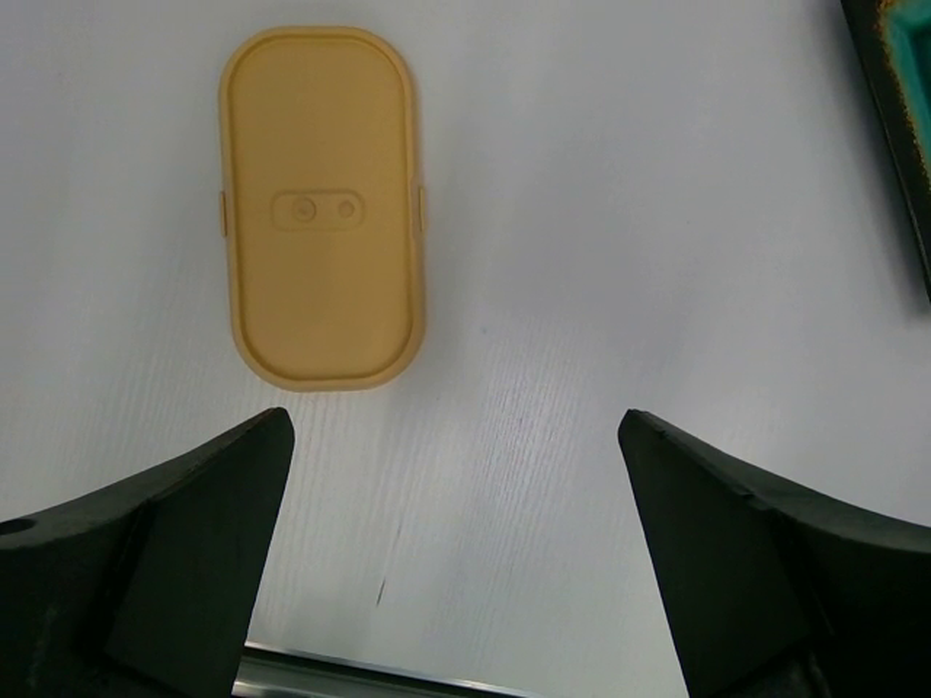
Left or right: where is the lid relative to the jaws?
left
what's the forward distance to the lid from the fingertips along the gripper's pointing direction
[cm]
17.4
